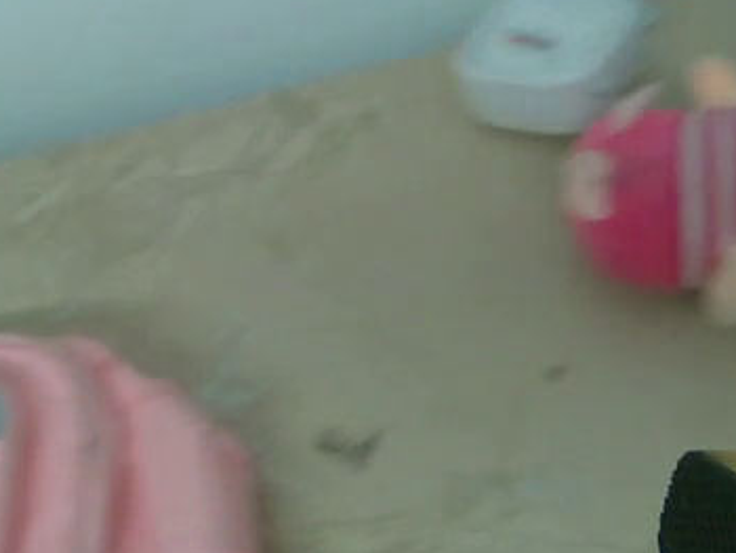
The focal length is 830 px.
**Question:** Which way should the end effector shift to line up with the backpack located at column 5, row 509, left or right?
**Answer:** left

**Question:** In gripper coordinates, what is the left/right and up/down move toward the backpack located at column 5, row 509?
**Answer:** 9.6 cm left and 16.6 cm down

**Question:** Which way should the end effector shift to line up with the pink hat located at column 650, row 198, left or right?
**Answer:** right

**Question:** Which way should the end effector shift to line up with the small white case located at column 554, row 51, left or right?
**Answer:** right

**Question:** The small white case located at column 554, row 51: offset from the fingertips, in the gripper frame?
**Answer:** 16.1 cm right, 5.7 cm down and 37.6 cm forward

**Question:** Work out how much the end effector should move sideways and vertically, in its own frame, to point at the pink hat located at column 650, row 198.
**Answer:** 16.2 cm right and 8.0 cm down

